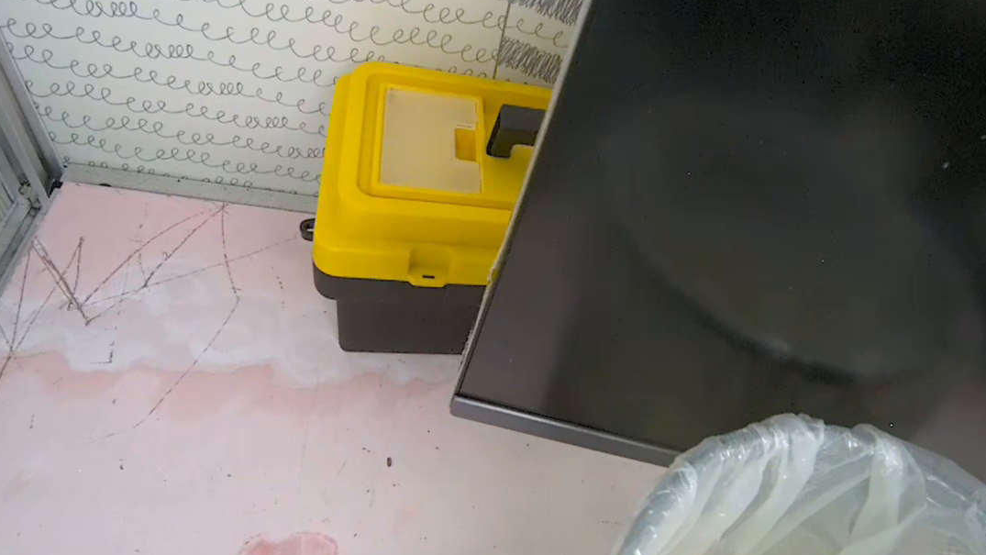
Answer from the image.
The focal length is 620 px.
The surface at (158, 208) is 0.0 cm above the floor.
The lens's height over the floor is 48.9 cm.
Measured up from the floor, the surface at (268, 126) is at 6.1 cm.
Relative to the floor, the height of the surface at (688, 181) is 35.9 cm.
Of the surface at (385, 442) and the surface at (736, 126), the surface at (385, 442) is lower.
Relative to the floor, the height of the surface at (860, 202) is 37.0 cm.
